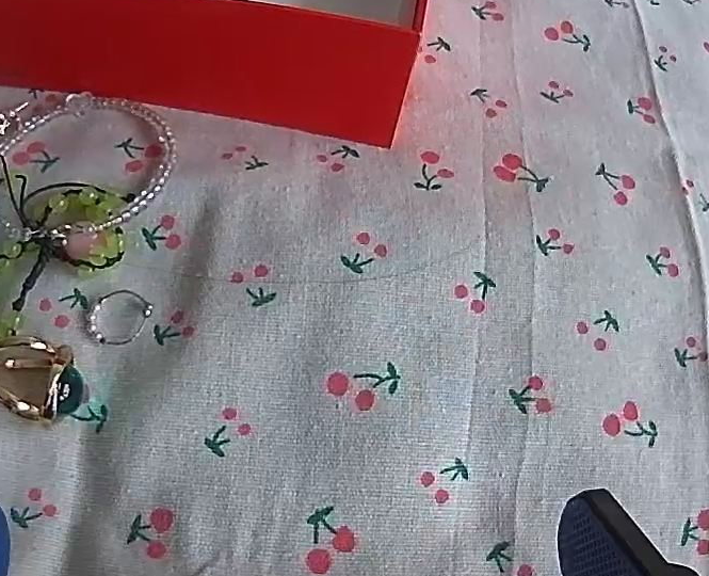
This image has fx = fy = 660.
Q: The surface at x=337, y=520 nearer to the lens than the surface at x=669, y=330? Write 1 for yes and 0 for no.
A: 1
Q: Work out how far the surface at x=501, y=421 is from the camera's viewpoint. [centimeters]
A: 17.4
Q: Say the depth of the surface at x=529, y=358. [centimeters]
A: 18.2
Q: How far back from the lens is the surface at x=376, y=111 in centimeters?
A: 19.4
